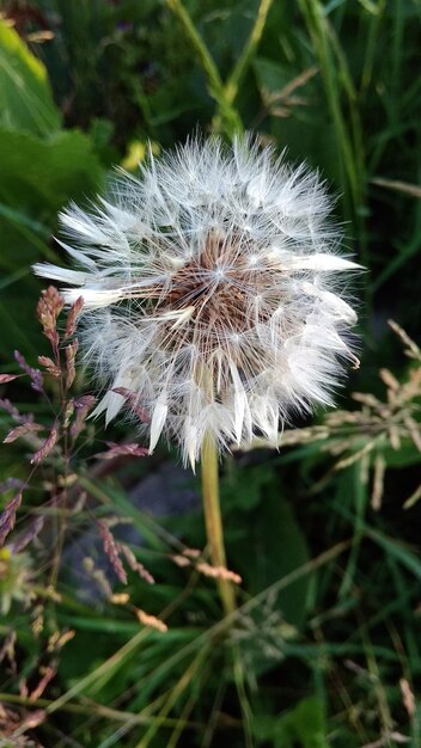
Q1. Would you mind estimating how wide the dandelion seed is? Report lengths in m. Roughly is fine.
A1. 0.05 m

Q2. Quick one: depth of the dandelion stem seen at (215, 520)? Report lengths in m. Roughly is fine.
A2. 0.21 m

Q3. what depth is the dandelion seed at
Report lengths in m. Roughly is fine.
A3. 0.18 m

